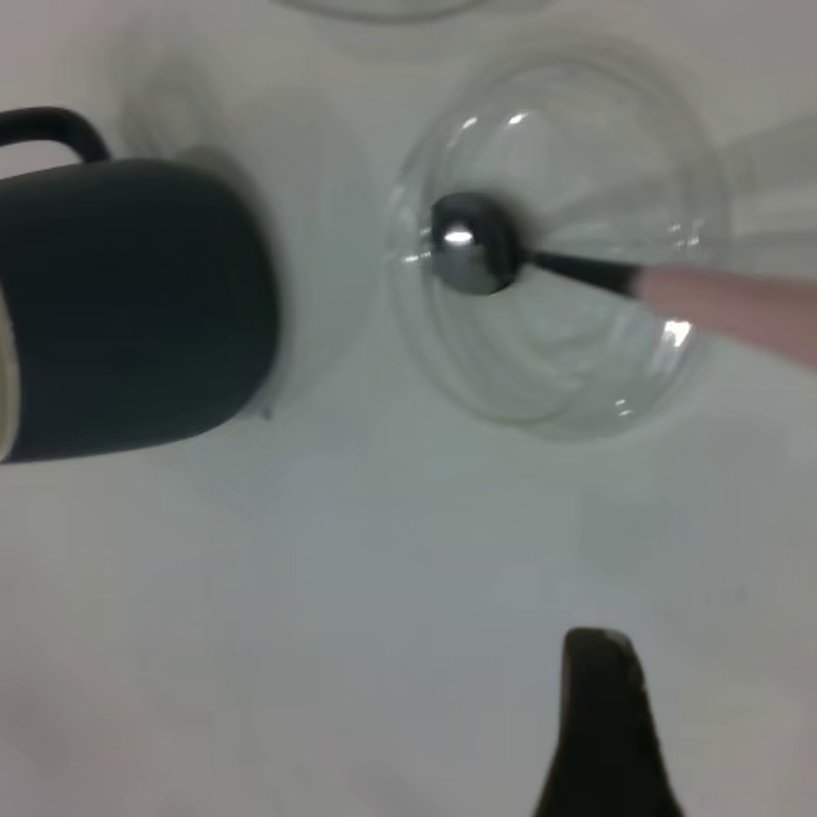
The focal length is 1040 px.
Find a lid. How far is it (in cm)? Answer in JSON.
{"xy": [578, 137], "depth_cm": 24.1}
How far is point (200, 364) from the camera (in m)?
0.321
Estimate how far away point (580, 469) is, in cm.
26.2
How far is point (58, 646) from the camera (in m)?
0.565
